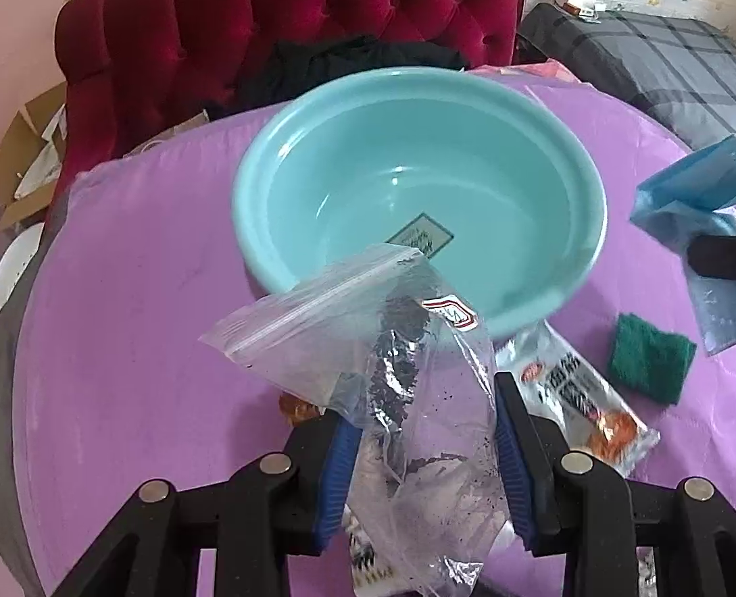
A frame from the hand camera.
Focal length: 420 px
Is it the spot at pixel (248, 460) or the spot at pixel (549, 38) that's farther from the camera?
Answer: the spot at pixel (549, 38)
how far is the spot at pixel (647, 330) from the spot at pixel (470, 98) in real life
No need to be exact.
Answer: approx. 258 millimetres
Compared to the spot at pixel (583, 194), how much farther from the lens is the spot at pixel (470, 98)? No need to be exact.
Answer: approx. 70 millimetres
